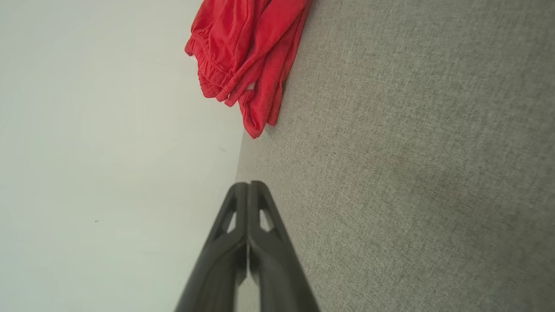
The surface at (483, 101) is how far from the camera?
12.7 cm
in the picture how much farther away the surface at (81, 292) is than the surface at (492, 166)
51.3 cm
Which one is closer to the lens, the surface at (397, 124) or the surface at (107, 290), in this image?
the surface at (397, 124)
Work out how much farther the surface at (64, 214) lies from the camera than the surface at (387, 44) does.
41.5 cm
